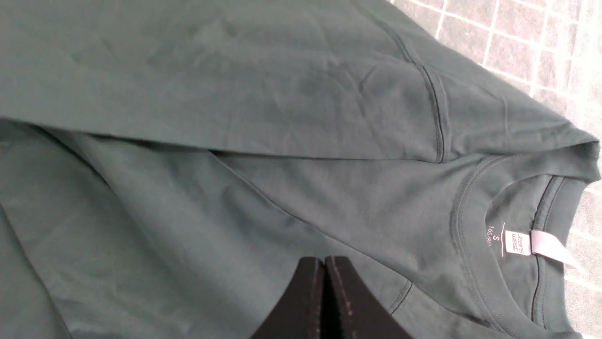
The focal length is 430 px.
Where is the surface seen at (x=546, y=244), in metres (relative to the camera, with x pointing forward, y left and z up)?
(0.342, -0.189, -0.054)

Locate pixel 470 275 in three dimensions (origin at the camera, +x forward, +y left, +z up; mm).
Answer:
(331, -124, -76)

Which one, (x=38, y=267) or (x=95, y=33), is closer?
(x=38, y=267)

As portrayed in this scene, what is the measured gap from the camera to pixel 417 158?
0.354 metres

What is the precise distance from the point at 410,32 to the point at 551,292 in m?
0.247

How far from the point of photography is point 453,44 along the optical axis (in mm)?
386

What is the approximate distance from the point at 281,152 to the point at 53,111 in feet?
0.556

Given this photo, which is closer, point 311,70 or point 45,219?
point 45,219

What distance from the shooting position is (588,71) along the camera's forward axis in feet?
1.305

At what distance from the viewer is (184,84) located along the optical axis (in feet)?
1.122

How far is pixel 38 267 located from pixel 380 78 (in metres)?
0.298

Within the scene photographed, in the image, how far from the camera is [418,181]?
350 mm

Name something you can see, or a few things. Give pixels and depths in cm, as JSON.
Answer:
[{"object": "collar", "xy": [470, 226], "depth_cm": 34.5}]

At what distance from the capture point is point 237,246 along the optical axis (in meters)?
0.316

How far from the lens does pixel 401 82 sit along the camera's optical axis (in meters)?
0.369

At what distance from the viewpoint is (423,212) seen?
344mm

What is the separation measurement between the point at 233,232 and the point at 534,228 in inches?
9.62
